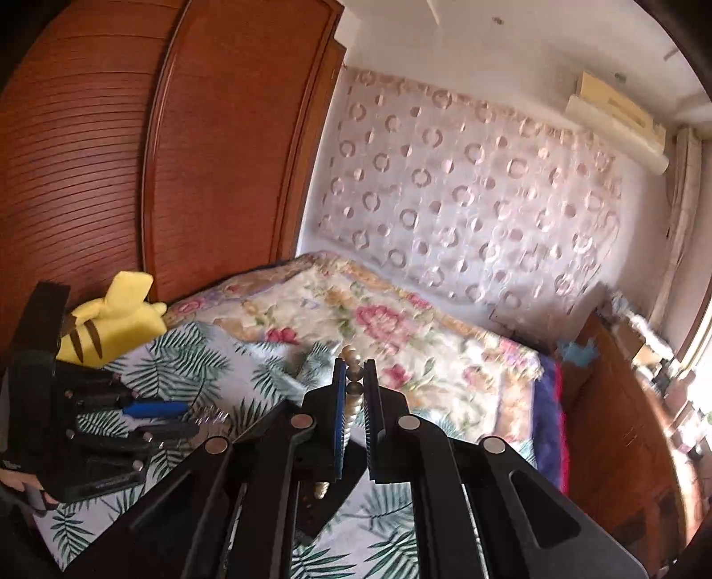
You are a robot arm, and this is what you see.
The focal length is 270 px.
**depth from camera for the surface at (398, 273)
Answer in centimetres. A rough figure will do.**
213 cm.

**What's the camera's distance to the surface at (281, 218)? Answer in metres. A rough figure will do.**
1.30 m.

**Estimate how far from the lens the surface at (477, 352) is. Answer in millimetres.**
1111 mm.

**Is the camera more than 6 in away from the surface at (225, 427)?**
Yes.

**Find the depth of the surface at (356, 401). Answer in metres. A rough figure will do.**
0.11 m.

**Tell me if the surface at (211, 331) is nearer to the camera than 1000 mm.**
Yes.

